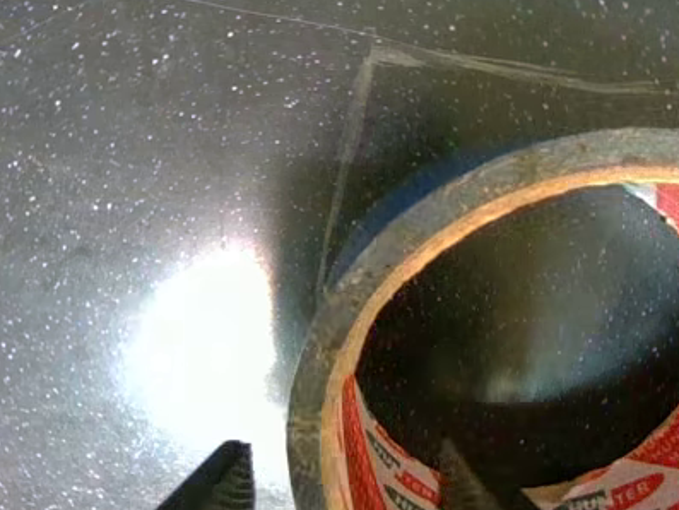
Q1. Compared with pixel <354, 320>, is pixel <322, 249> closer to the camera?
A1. No

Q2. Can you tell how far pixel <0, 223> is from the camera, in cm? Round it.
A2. 13 cm

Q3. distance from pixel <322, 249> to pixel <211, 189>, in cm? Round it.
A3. 3 cm

